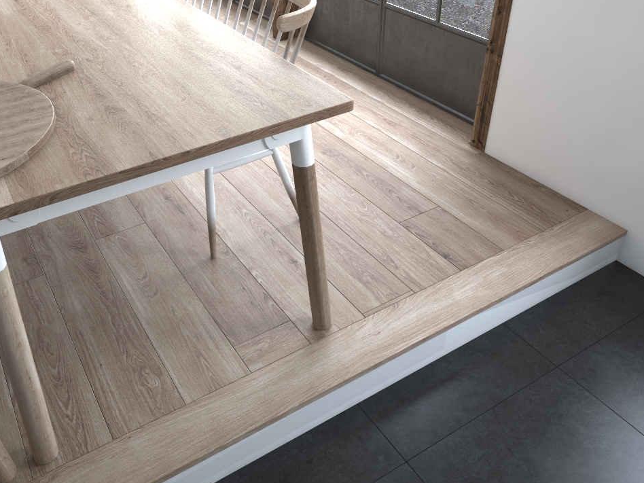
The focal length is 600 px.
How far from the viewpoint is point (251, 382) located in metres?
1.69

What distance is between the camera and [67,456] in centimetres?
149

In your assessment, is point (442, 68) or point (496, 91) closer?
point (496, 91)

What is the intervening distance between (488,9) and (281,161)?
1210 millimetres

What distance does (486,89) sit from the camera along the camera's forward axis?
8.36 feet

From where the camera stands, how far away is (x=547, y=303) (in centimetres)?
215

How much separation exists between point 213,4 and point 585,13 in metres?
3.17

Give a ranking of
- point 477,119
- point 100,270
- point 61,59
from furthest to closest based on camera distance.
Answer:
point 477,119, point 100,270, point 61,59

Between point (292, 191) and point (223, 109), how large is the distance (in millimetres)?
848

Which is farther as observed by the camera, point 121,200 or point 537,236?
point 121,200

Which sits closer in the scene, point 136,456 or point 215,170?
point 136,456

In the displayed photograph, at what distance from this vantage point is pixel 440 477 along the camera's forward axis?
5.36 ft

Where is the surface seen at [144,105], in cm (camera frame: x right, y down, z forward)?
(-42, -32, 137)

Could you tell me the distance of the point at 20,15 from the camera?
75.9 inches

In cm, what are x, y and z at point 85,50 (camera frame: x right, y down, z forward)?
(-69, -55, 166)

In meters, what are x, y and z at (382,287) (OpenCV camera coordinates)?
(0.20, 0.15, 2.00)

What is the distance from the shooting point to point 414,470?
5.41ft

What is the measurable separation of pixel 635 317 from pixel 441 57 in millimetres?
1471

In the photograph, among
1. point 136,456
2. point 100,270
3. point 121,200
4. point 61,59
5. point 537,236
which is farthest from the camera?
point 121,200

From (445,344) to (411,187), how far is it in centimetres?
76

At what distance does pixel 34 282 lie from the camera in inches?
78.3

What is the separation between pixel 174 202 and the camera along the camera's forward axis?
2.37m

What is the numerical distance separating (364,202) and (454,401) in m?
0.87
